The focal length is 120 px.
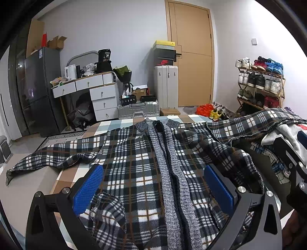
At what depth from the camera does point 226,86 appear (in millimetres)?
1772

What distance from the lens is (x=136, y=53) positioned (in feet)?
5.103

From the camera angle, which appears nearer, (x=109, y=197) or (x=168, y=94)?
(x=109, y=197)

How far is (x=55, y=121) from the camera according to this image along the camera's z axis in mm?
1304

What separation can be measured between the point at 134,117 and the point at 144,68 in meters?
0.920

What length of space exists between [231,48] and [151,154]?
216.9 centimetres

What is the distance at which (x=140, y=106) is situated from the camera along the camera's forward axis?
49.86 inches

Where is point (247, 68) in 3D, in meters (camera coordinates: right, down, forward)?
(1.111, -0.722, 0.944)

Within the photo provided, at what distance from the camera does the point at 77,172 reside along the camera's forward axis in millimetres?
300

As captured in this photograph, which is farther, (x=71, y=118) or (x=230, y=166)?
(x=71, y=118)

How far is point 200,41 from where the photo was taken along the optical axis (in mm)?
1591

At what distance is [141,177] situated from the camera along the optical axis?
0.291 meters

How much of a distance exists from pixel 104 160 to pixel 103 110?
1.242 m

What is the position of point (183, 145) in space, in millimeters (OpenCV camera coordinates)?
(100, 53, 401)

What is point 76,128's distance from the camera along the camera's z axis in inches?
58.79

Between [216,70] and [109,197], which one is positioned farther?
[216,70]

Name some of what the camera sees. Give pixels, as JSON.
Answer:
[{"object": "checkered bed", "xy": [107, 125]}]

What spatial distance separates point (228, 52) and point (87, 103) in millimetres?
2436
